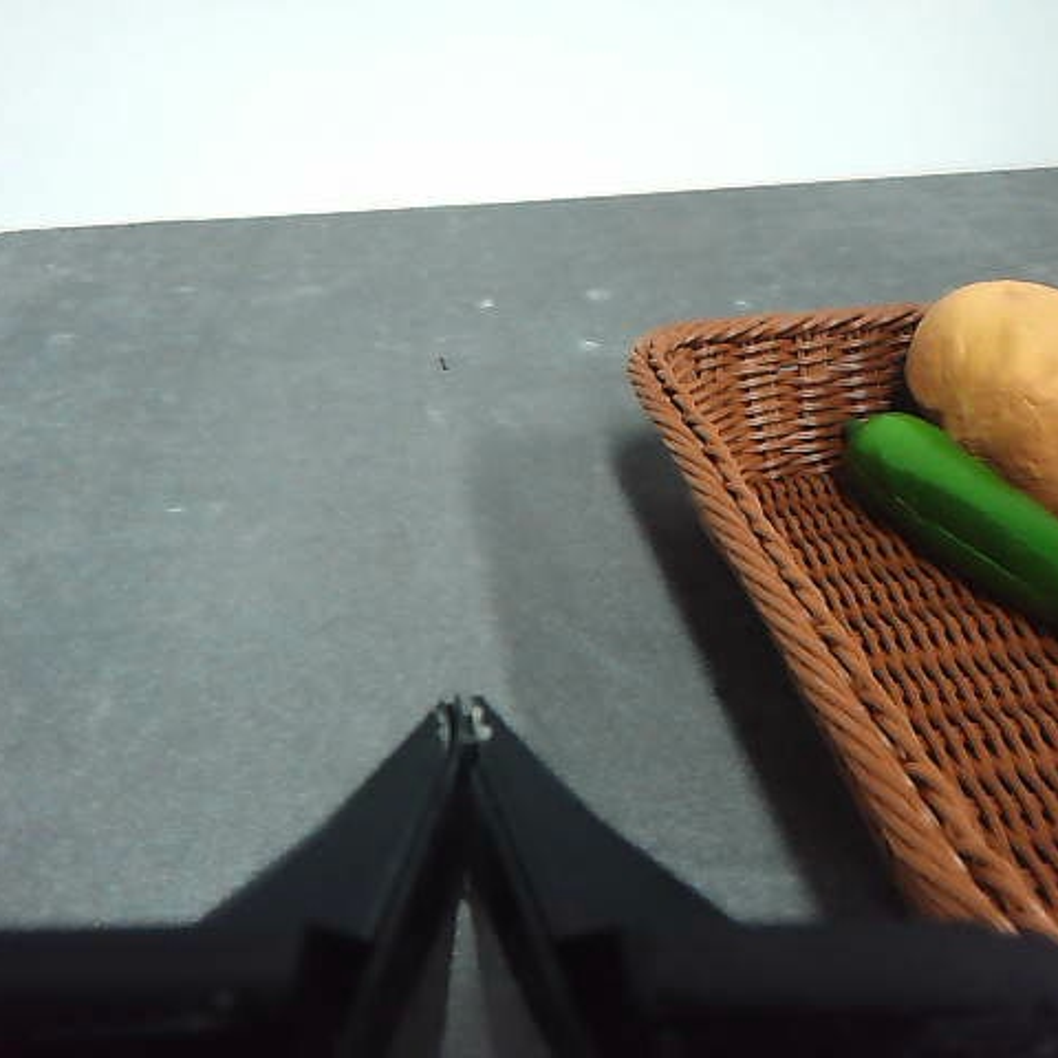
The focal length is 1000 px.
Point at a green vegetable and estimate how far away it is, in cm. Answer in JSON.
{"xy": [997, 532], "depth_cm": 30.5}
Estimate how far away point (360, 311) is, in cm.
57.4
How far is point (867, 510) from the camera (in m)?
0.36
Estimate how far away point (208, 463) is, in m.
0.43
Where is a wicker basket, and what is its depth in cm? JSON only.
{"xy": [779, 549], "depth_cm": 25.2}
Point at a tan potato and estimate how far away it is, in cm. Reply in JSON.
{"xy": [1039, 391], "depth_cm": 31.8}
